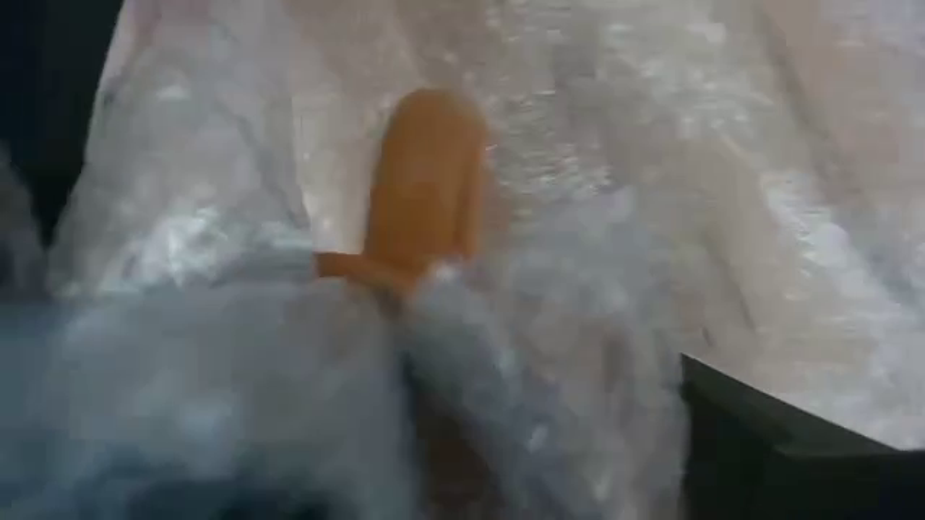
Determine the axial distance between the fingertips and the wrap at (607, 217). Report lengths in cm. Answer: 4.9 centimeters.
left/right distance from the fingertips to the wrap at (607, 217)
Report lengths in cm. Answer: Right by 3.5 centimeters.
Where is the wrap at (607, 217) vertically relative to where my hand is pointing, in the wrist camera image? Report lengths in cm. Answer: Up by 1.6 centimeters.
